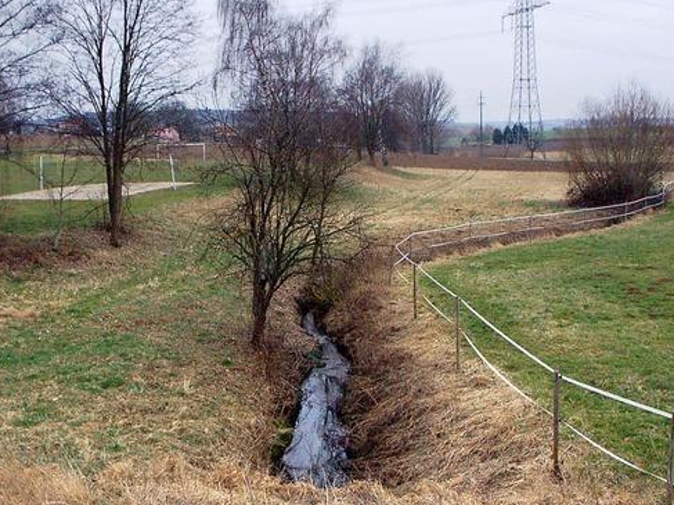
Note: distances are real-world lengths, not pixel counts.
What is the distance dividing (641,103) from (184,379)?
32439 millimetres

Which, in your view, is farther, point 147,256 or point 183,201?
point 183,201

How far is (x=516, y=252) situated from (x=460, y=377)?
1490 centimetres

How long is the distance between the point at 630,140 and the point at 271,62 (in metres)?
23.3

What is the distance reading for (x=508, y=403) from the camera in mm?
10442

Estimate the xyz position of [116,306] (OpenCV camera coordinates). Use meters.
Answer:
(-5.37, 1.32, 18.15)

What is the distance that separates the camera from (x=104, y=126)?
24461 millimetres

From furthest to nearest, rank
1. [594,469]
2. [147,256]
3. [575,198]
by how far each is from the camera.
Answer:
[575,198] > [147,256] > [594,469]

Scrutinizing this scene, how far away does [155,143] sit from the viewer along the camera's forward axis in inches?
1086

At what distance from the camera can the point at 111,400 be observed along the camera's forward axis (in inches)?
467

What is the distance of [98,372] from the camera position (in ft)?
42.7

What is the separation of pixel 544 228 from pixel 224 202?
14.7 m

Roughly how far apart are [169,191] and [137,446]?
28056 mm

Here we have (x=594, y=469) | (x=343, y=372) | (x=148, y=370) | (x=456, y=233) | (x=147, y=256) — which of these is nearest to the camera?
(x=594, y=469)

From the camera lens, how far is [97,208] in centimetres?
2546

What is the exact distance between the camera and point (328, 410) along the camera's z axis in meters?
14.2

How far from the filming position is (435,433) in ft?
35.0

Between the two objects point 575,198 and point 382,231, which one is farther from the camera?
point 575,198

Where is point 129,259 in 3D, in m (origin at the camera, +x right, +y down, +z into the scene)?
(-6.59, 0.22, 23.56)

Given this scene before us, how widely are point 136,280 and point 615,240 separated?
17.8 meters

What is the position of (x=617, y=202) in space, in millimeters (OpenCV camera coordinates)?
(15096, -2677, 38724)

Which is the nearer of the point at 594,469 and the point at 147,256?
the point at 594,469

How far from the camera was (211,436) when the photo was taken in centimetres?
1122
